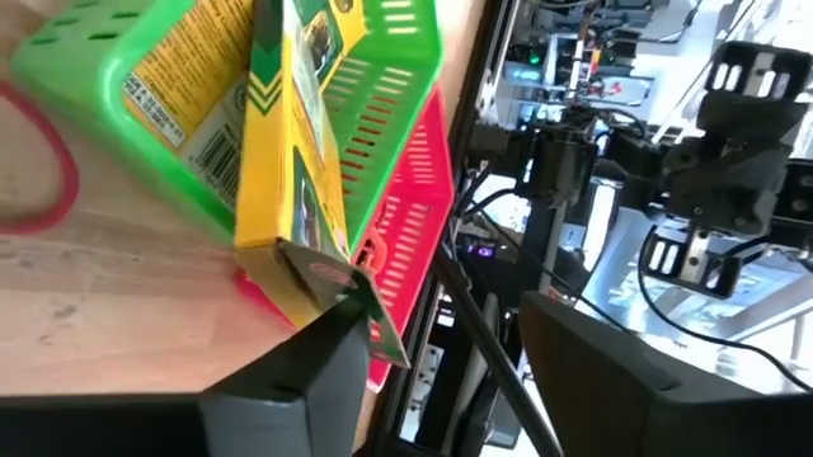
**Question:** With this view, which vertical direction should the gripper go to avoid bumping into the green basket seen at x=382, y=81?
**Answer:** down

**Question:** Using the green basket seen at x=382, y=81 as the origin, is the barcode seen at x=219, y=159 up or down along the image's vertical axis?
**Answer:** down

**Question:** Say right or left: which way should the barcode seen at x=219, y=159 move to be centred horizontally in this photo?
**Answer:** right

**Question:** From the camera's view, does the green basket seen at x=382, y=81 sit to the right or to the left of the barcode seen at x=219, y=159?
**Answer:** right

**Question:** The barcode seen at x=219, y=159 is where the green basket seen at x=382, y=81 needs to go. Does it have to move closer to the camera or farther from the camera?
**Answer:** closer

